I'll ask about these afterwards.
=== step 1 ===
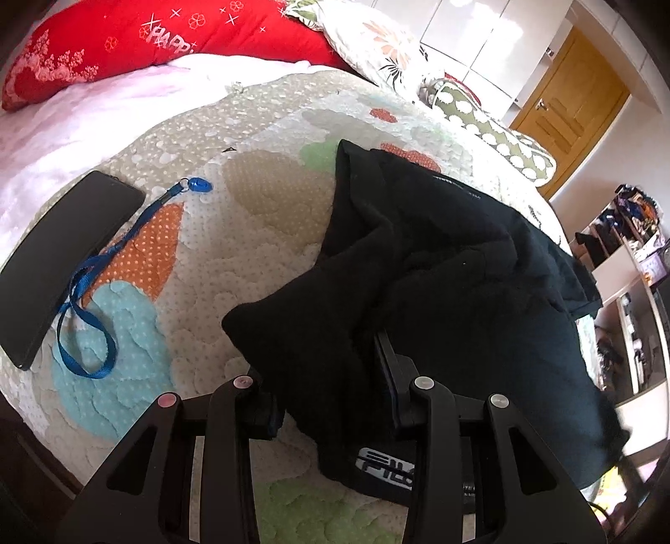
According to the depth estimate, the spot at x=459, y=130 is 49 cm from the camera.
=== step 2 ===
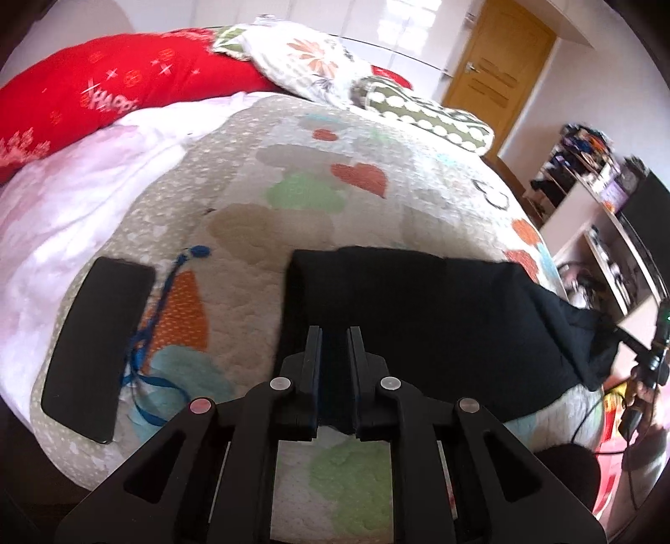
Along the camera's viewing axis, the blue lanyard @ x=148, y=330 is 16 cm out.
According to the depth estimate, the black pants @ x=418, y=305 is 21 cm from the camera.
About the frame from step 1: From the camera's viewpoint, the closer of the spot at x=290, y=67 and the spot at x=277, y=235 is the spot at x=277, y=235.
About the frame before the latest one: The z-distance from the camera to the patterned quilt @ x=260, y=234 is 17 cm.
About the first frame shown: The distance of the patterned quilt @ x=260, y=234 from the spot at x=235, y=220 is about 2 cm.
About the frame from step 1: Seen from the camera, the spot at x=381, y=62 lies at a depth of 44 cm.
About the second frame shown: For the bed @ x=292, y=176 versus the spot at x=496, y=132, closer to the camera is the bed @ x=292, y=176.
